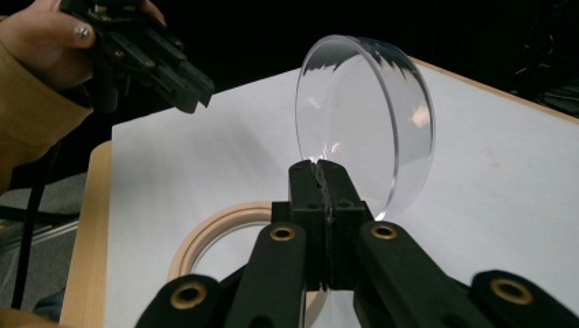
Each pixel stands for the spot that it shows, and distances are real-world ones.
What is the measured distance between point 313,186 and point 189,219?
0.239 m

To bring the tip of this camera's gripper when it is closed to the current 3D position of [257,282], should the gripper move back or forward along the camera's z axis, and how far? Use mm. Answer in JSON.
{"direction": "back", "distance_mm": 57}

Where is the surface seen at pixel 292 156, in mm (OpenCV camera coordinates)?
(5, -9, 354)

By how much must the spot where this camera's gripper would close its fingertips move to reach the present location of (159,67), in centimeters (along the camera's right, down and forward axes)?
(-11.0, -8.1, 11.7)

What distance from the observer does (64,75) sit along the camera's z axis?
0.287 metres

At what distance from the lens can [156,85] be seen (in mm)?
238

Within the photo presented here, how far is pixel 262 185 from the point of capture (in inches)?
12.74

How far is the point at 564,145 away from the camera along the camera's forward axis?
30.8 centimetres

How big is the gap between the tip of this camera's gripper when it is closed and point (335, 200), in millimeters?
32

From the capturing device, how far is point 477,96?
40.3cm

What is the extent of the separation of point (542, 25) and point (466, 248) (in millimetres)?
1690

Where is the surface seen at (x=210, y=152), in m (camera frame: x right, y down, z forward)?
(-0.101, -0.015, 0.383)

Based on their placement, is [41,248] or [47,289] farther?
[41,248]

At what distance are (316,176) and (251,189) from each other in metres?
0.227

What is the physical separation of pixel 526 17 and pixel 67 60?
1.757m

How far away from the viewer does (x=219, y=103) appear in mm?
489

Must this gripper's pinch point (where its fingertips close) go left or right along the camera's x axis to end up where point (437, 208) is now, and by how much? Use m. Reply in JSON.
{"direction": "right", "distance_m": 0.126}

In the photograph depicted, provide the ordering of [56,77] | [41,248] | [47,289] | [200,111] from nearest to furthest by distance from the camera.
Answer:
1. [56,77]
2. [200,111]
3. [47,289]
4. [41,248]

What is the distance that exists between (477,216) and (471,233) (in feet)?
0.066

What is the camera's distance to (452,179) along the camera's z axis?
292mm

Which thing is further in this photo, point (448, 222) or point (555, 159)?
point (555, 159)

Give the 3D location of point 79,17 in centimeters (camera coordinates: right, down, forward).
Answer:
(-16.2, -11.3, 22.7)

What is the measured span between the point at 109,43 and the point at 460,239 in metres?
0.319

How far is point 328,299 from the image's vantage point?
21.8 cm

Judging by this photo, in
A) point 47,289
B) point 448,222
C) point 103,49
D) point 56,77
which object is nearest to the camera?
point 103,49

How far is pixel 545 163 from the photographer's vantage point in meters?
0.293

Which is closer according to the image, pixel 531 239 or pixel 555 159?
pixel 531 239
